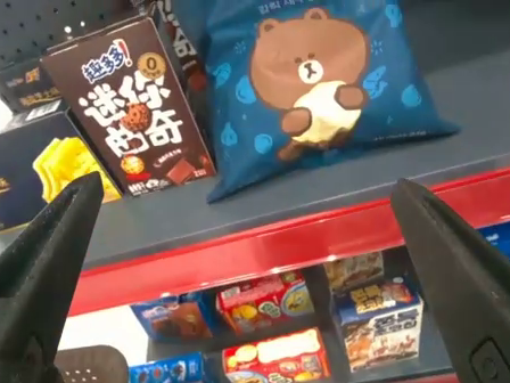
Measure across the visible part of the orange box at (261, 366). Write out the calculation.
Actual size ≈ 14.5 cm
Edges: (226, 375), (324, 351)
Size in the image = √((324 - 226)² + (375 - 351)²) = 101 px
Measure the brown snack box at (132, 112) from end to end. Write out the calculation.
Actual size ≈ 14.0 cm
Edges: (97, 31), (165, 187)
Size in the image = √((165 - 97)² + (187 - 31)²) = 170 px
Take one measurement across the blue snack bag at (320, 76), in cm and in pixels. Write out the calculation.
Actual size ≈ 14.8 cm
Edges: (209, 97), (412, 60)
Size in the image = √((412 - 209)² + (97 - 60)²) = 206 px
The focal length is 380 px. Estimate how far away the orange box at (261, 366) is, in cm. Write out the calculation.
Depth = focal length × actual size / size in the image = 380 × 14.5 / 101 = 54.6 cm
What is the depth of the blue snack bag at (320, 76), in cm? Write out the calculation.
Depth = focal length × actual size / size in the image = 380 × 14.8 / 206 = 27.3 cm
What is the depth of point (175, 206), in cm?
33.5
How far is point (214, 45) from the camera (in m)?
0.28
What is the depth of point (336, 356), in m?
0.57
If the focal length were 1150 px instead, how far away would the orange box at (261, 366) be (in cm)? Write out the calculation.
Depth = focal length × actual size / size in the image = 1150 × 14.5 / 101 = 165.1 cm
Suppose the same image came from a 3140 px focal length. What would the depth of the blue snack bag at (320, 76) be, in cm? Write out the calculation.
Depth = focal length × actual size / size in the image = 3140 × 14.8 / 206 = 225.6 cm
